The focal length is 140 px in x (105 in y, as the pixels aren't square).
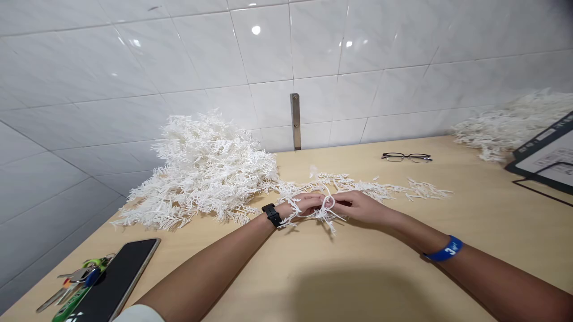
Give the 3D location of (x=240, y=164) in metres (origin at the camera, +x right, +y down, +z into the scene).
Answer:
(-0.103, 0.006, 0.370)

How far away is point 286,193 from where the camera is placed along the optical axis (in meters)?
0.387

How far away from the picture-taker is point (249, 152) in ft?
1.302

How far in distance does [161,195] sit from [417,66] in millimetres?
929

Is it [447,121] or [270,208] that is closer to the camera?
[270,208]

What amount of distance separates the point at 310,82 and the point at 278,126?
228 mm

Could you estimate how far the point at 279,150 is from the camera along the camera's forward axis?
2.225ft

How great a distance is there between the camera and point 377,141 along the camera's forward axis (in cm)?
68.4

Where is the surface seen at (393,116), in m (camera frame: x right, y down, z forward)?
(0.485, -0.266, 0.607)

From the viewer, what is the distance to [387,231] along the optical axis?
10.53 inches

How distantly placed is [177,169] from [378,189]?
0.554 metres

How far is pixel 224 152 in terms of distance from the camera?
13.41 inches

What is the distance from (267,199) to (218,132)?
0.903ft

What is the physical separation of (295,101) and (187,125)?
0.372m

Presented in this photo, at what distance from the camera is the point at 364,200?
0.913 feet

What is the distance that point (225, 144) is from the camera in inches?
13.97

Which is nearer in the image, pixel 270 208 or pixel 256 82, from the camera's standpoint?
pixel 270 208

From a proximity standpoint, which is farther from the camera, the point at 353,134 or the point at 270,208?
the point at 353,134

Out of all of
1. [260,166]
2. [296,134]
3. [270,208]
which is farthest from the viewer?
[296,134]

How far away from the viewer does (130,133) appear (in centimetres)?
58.0

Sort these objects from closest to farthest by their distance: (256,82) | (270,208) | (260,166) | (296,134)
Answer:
(270,208) < (260,166) < (256,82) < (296,134)

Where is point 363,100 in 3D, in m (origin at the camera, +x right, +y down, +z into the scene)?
(0.315, -0.317, 0.538)

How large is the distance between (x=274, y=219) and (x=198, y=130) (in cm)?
32.8
